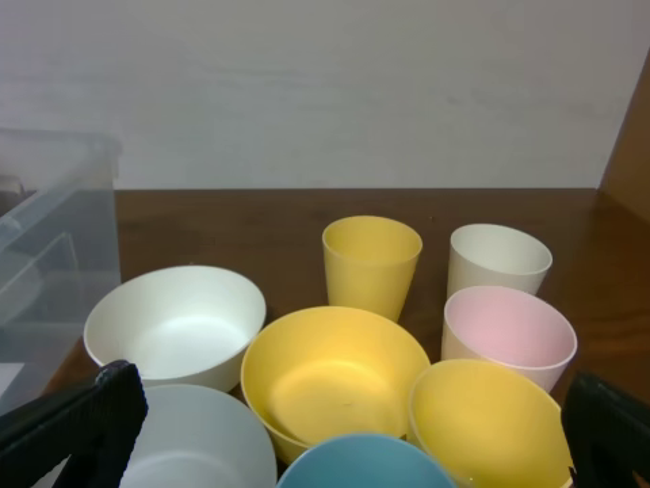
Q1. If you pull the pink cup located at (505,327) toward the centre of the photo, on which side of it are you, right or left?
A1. left

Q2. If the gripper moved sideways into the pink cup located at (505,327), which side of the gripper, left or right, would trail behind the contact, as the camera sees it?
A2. left

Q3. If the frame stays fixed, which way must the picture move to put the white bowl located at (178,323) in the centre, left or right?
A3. right

